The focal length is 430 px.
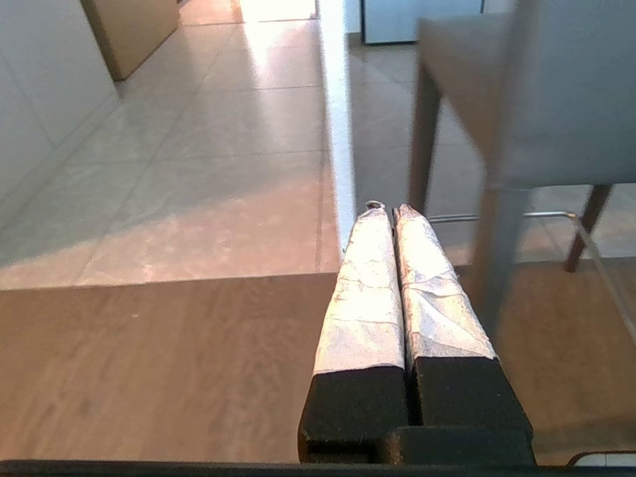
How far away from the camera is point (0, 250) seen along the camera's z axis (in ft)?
4.07

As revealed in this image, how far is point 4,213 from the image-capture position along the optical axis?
1324mm

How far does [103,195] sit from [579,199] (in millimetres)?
1458

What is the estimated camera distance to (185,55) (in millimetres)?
2447

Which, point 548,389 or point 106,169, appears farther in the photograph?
point 106,169

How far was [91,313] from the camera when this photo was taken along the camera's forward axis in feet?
3.40

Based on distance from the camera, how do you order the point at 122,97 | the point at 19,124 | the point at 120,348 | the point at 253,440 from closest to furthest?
the point at 253,440 → the point at 120,348 → the point at 19,124 → the point at 122,97

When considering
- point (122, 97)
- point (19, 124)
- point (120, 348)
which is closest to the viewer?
point (120, 348)

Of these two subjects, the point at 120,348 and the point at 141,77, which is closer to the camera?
the point at 120,348

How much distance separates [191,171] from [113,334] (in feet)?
2.22

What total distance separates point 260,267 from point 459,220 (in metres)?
0.55

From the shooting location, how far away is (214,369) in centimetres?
89.7

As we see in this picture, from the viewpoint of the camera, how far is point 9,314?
105.7 cm

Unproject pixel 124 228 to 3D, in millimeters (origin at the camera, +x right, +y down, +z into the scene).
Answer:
(-550, -29, 1276)

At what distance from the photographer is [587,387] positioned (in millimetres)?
777

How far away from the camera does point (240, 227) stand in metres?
1.24

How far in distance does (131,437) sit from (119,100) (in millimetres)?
1619

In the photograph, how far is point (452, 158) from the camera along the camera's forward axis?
55.82 inches

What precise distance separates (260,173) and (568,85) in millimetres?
1218

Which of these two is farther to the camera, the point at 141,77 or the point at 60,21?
the point at 141,77

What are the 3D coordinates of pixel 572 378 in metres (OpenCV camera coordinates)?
(0.501, 0.275, 0.794)

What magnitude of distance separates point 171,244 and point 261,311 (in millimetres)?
369

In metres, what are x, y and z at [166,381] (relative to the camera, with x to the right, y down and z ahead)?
(-0.301, 0.288, 0.884)
